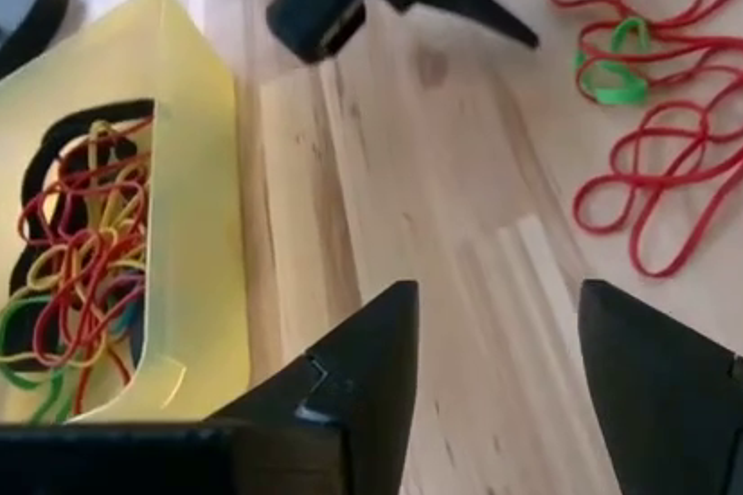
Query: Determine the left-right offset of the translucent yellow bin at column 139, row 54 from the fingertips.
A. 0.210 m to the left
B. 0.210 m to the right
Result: A. 0.210 m to the left
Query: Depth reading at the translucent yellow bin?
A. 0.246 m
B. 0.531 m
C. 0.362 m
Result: C. 0.362 m
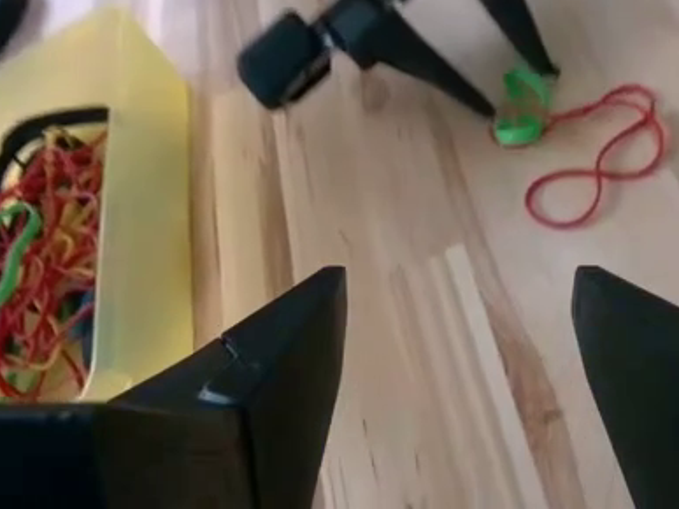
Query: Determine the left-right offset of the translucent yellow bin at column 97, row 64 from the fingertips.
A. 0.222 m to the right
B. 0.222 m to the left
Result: B. 0.222 m to the left
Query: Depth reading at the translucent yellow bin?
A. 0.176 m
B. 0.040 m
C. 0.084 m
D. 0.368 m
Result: D. 0.368 m
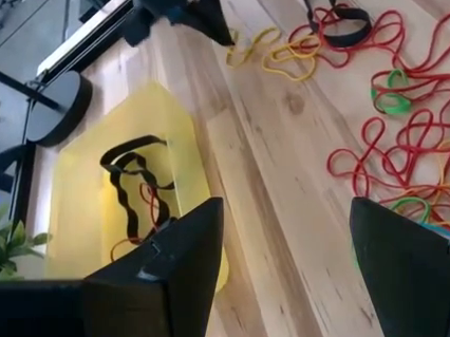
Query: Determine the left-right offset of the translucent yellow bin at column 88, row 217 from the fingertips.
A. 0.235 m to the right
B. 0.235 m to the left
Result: B. 0.235 m to the left
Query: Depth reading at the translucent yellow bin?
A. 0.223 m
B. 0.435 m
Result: B. 0.435 m
